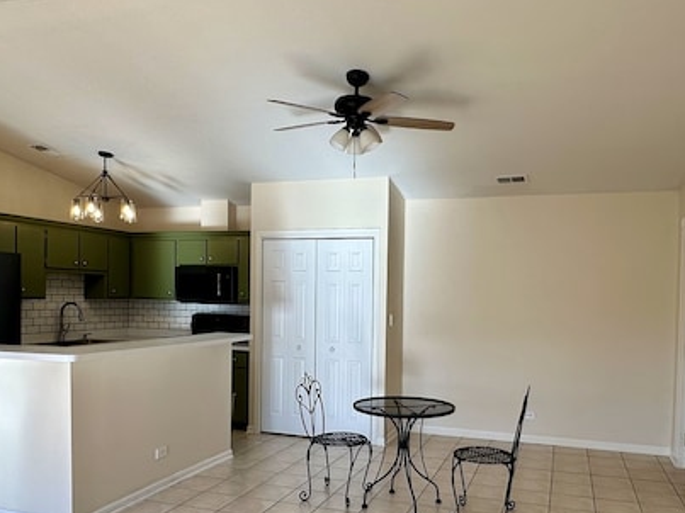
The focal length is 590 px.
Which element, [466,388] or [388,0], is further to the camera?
[466,388]

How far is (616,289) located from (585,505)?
2.35 meters

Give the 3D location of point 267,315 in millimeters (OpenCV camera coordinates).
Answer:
(-766, 616, 6035)

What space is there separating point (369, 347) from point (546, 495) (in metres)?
2.10

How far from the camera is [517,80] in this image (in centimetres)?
396

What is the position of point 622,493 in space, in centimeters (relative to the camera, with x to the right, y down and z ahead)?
(215, 182, 429)

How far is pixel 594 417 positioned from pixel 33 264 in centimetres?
571

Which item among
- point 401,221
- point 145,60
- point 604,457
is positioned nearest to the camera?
point 145,60

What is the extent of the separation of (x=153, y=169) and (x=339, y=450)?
338 centimetres

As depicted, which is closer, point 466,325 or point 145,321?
point 466,325

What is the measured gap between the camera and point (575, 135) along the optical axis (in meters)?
4.60

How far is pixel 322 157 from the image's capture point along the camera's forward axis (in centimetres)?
538

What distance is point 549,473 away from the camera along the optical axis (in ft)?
15.7

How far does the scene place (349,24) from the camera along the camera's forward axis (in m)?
3.56

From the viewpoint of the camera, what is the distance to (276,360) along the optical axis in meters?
6.00

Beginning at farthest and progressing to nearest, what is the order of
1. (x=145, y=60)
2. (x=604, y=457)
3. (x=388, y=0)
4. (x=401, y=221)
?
(x=401, y=221) → (x=604, y=457) → (x=145, y=60) → (x=388, y=0)

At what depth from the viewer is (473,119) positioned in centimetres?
450

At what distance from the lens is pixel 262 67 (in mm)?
4080

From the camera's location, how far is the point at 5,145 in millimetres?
5855

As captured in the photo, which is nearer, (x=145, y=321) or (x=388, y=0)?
(x=388, y=0)

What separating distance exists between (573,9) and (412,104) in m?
1.33

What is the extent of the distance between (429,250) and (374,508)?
3.02 m

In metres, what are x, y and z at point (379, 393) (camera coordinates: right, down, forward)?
(0.36, 1.33, 5.59)
